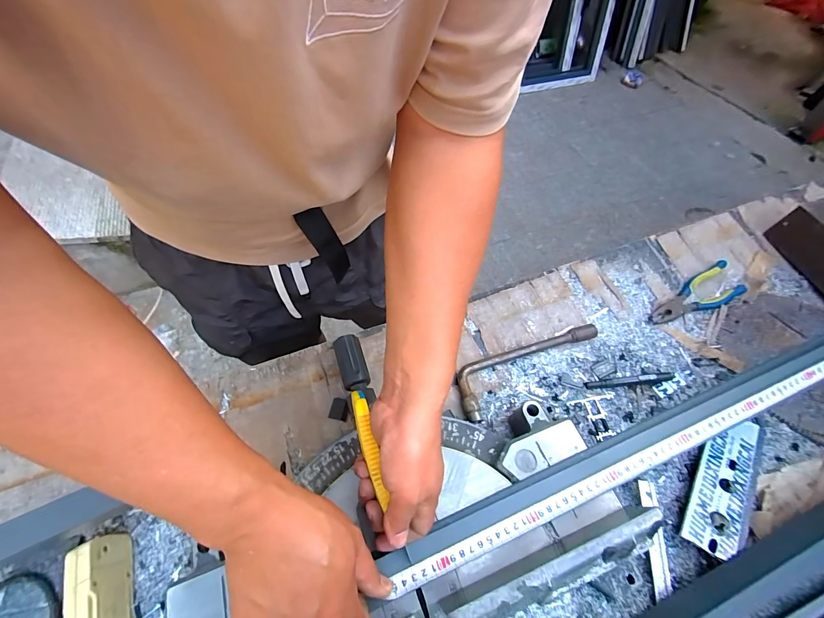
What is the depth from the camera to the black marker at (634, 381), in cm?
53.8
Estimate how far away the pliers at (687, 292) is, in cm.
61.5
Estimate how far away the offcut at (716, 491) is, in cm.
46.6
